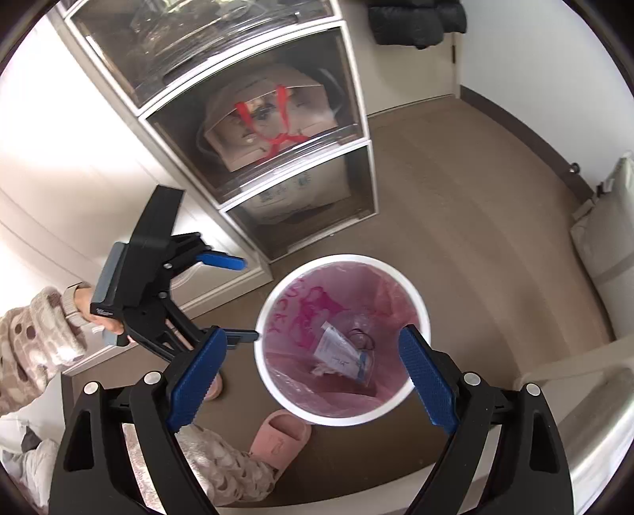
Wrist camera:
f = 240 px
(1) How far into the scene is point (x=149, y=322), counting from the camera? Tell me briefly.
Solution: Maybe 6.5 inches.
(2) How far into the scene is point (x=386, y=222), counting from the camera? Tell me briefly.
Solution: Maybe 28.3 inches.
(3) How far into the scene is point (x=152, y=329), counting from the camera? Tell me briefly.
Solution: Maybe 6.4 inches.
